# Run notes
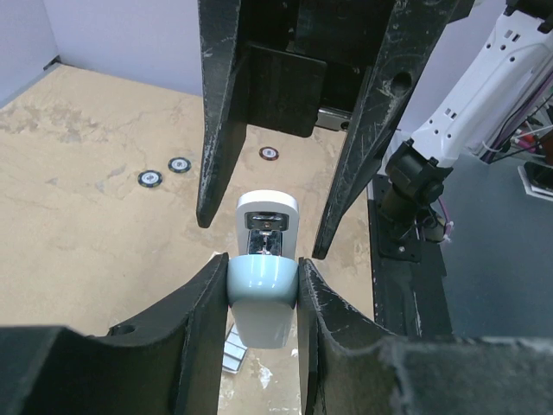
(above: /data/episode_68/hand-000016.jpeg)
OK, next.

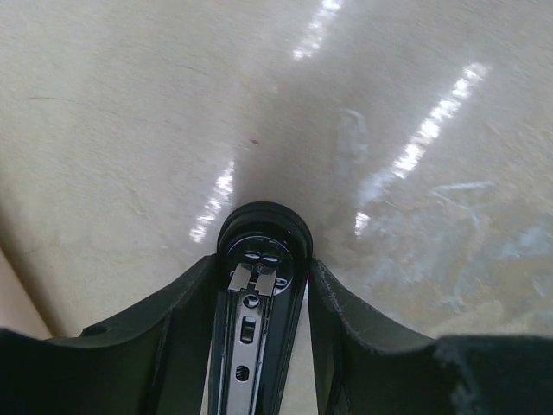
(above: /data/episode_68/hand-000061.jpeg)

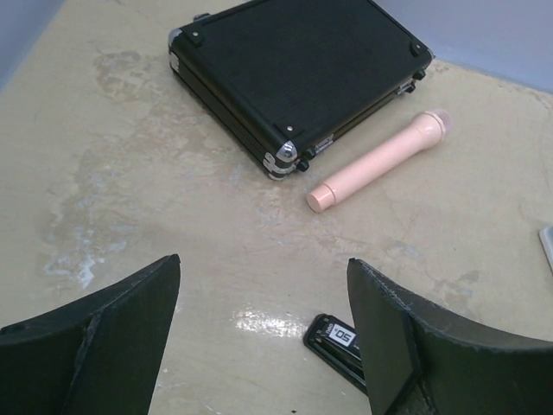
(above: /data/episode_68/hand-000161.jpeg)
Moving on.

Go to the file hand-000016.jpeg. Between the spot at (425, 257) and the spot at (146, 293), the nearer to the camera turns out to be the spot at (146, 293).
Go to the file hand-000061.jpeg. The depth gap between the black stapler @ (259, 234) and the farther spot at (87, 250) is 2.7cm.
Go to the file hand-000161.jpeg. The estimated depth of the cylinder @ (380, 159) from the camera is 39.7cm.
